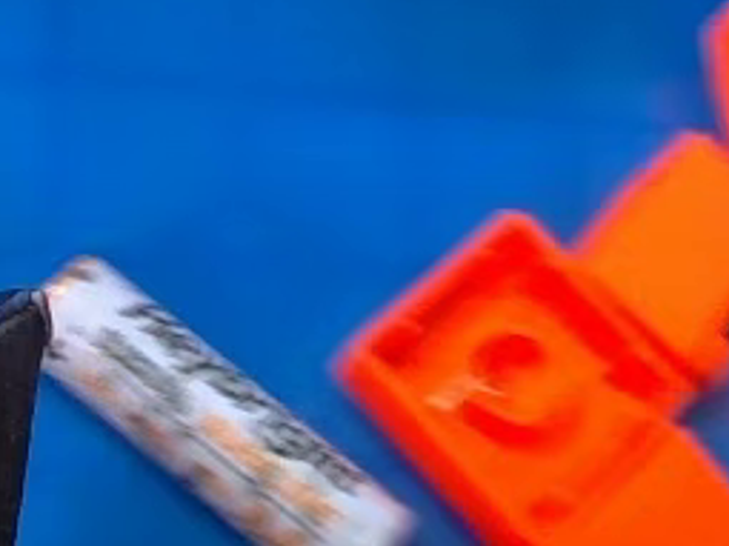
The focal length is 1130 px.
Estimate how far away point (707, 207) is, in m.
0.159
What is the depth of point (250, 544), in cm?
13.5
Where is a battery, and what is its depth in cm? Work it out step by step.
Pixel: (315, 513)
Endpoints: (179, 475), (253, 385)
Size in pixels = sqrt((253 - 179)^2 + (475 - 385)^2) = 117 px
Real size ≈ 1.3 cm
Distance from the camera = focal length * real size / size in pixels = 1130 * 1.3 / 117 = 12.6 cm
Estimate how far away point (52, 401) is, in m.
0.137
